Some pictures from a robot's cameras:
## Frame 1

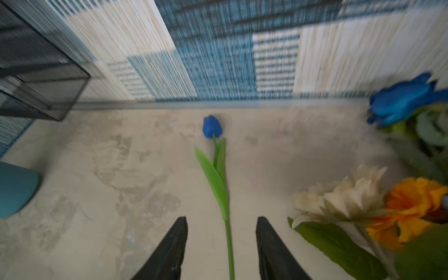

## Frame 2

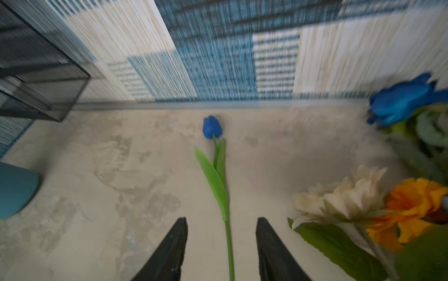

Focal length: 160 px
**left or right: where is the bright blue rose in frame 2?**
right

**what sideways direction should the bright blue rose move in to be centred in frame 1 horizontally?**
left

